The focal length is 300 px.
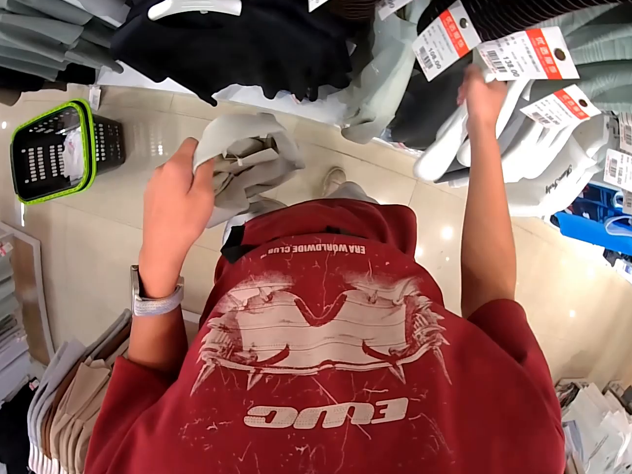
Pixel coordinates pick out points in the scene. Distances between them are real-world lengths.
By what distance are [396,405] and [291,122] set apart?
122.1 centimetres

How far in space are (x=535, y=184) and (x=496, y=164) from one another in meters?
0.41

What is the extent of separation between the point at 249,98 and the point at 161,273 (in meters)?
1.04

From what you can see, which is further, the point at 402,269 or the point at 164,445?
the point at 402,269

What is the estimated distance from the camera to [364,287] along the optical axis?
0.960 ft

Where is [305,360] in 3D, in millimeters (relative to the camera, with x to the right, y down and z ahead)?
(-7, 98, 225)

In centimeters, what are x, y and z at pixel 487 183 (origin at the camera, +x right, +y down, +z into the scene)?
(23.3, -7.4, 35.3)

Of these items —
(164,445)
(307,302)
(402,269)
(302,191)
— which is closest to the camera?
(164,445)

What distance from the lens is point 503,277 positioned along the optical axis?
33.9cm

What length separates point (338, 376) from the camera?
206mm

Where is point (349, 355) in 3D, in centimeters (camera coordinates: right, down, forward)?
(2.8, 9.2, 22.3)

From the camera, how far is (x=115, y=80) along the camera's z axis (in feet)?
3.63

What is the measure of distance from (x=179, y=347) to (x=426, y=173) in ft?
1.47

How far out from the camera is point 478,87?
33.2cm

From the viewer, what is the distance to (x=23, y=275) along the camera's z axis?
4.637ft

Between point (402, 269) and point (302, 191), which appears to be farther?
point (302, 191)

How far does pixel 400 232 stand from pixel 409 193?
1.04m

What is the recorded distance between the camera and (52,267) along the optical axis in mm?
1440

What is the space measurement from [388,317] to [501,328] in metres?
0.13

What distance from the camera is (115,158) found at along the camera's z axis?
1166mm

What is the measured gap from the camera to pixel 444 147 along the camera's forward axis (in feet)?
1.43

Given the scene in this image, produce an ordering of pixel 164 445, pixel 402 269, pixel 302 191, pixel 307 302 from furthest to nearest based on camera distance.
pixel 302 191 → pixel 402 269 → pixel 307 302 → pixel 164 445
